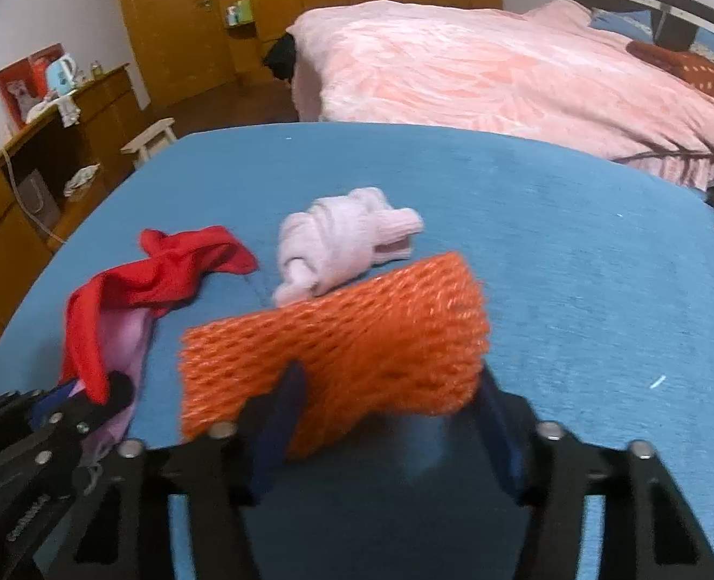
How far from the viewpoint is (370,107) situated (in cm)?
34.5

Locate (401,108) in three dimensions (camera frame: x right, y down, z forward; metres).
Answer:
(0.048, -0.211, 0.342)

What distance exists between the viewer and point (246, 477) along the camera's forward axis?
0.208 feet

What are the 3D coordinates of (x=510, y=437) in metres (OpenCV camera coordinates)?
(0.038, 0.038, 0.071)

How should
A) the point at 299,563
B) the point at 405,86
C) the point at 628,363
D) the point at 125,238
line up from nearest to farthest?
the point at 299,563 < the point at 628,363 < the point at 125,238 < the point at 405,86

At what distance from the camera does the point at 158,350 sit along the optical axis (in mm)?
153

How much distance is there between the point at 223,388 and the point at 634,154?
0.669 metres

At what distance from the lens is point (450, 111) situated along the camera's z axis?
0.352 metres

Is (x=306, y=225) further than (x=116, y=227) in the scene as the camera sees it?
No

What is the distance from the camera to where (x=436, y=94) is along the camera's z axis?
14.12 inches

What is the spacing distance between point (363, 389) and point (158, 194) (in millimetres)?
281

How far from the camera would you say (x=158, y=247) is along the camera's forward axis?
0.162 metres

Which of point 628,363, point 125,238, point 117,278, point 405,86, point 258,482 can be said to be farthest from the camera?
point 405,86

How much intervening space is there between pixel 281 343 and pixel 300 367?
12 mm

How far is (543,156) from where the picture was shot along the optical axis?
218 millimetres

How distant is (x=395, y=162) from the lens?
229 mm

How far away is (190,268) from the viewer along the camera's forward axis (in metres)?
0.157

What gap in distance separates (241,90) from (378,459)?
308.9 centimetres

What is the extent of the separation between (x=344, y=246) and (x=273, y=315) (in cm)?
4.2

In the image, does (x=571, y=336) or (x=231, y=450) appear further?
(x=571, y=336)

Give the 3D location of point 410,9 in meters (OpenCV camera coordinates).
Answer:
(0.200, -1.229, 1.049)

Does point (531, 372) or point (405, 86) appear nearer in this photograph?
point (531, 372)

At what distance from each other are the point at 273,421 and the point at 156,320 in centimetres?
12.6
